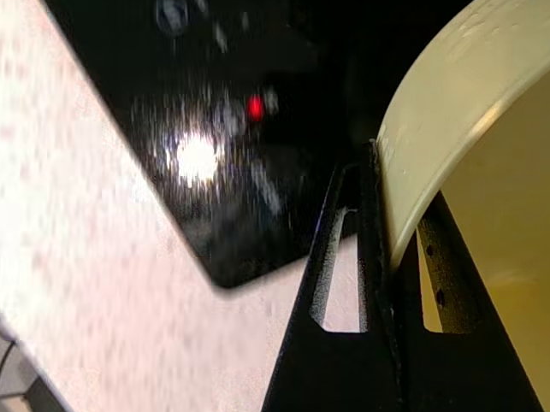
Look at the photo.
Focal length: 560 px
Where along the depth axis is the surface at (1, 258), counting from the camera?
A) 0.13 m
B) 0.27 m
B
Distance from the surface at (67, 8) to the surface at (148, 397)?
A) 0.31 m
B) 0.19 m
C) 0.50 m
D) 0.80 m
B
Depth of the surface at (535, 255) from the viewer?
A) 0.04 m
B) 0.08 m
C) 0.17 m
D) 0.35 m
C
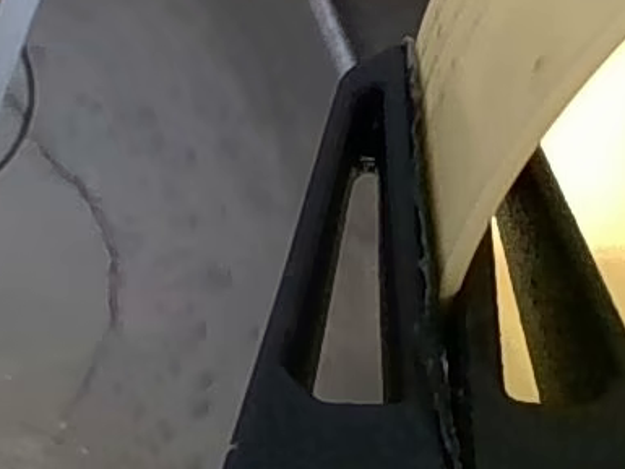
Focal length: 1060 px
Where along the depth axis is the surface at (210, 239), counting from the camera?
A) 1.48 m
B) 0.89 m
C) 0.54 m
C
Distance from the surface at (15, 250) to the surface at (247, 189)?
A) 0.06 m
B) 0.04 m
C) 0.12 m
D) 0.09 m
C
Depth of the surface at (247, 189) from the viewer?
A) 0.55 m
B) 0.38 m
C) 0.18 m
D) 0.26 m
A
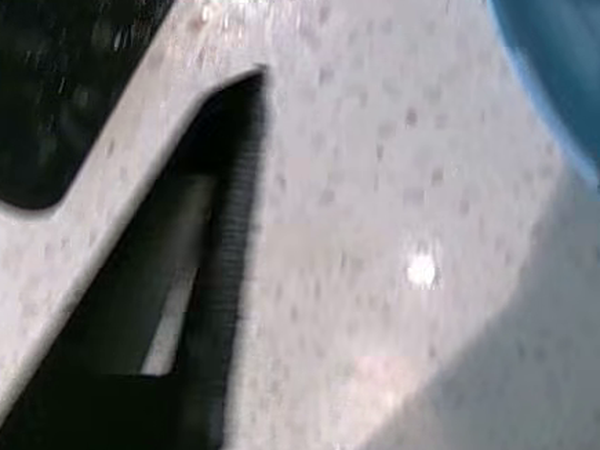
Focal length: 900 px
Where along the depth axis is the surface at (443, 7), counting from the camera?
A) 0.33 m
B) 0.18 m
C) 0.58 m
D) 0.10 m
B
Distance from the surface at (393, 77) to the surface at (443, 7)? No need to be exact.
0.02 m
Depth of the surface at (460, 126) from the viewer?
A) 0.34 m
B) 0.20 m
B
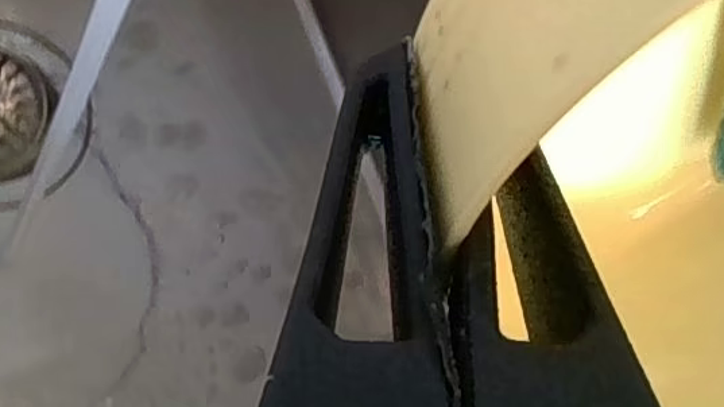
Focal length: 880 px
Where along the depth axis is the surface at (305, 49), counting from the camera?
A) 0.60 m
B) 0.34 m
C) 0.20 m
A
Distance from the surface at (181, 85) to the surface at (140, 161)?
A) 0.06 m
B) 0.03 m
A
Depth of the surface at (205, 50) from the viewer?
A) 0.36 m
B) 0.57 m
B
